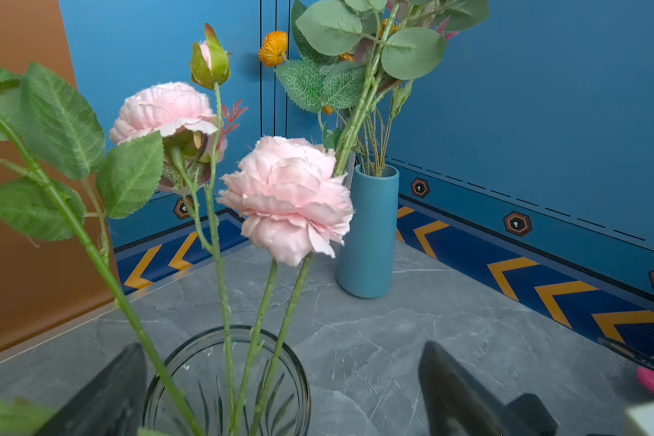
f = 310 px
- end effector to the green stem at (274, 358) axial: 7 cm
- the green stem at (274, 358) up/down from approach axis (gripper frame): down: 10 cm
